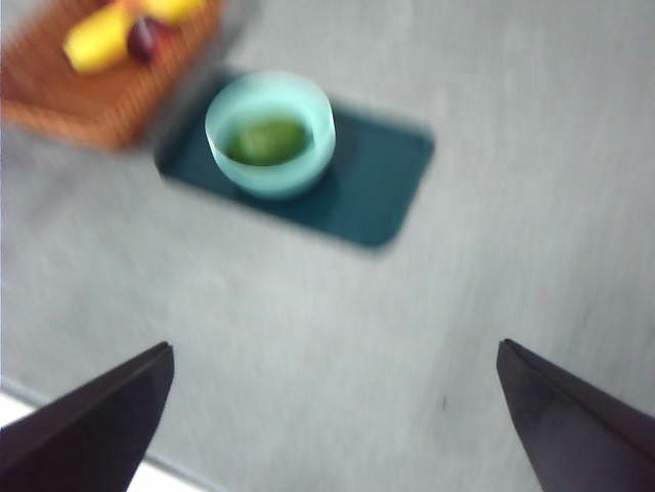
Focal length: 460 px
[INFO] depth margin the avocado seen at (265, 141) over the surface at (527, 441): 326 millimeters
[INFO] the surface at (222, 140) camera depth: 441 millimeters
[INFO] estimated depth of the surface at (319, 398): 380 millimeters
